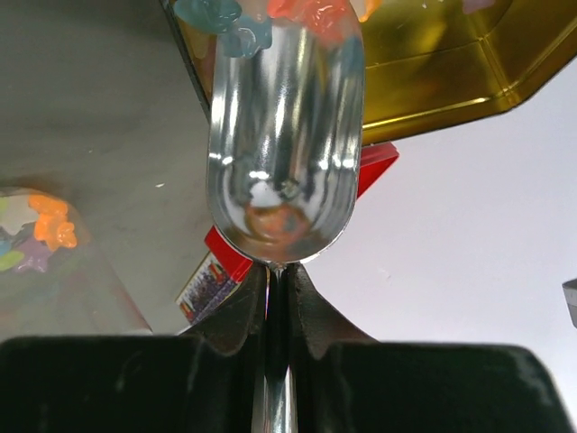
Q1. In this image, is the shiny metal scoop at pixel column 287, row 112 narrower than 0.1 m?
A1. yes

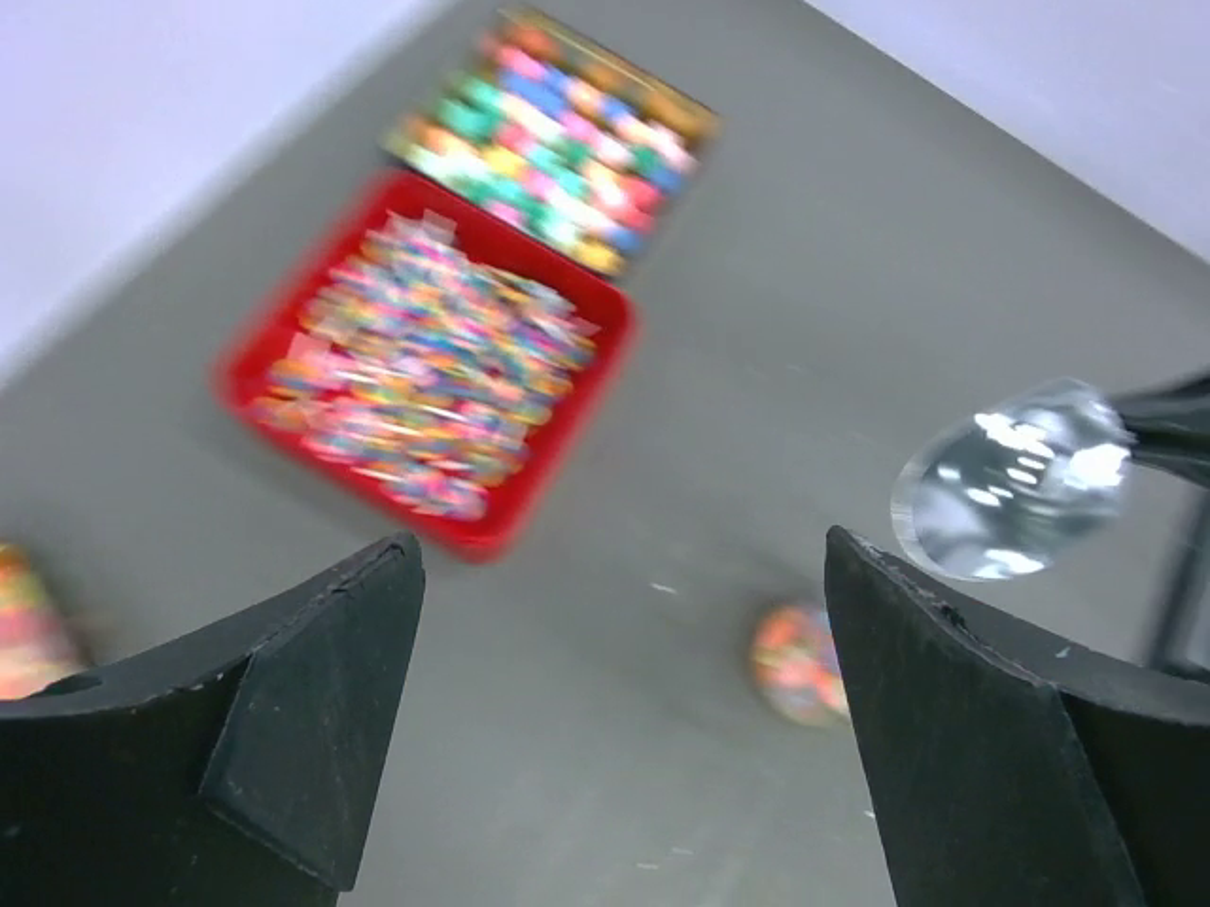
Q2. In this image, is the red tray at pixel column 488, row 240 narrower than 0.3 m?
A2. yes

